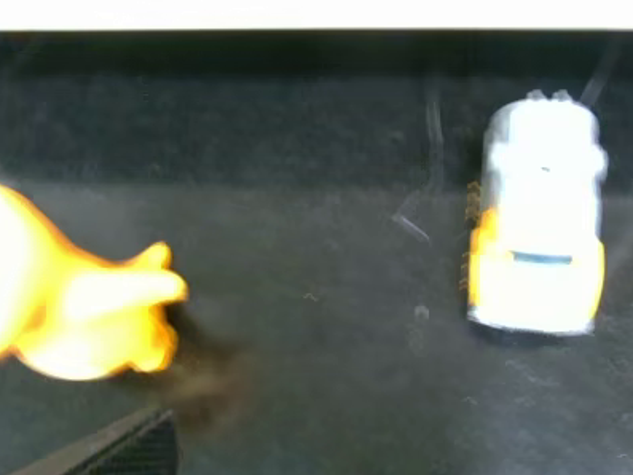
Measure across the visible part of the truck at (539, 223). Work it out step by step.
True span ≈ 11.6 cm
Endpoints: (529, 331), (553, 95)
Span in pixels = √((553 − 529)² + (331 − 95)²) = 237 px
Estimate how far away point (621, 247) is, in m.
0.29
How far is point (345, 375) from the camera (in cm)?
27.7
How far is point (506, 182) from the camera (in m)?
0.24
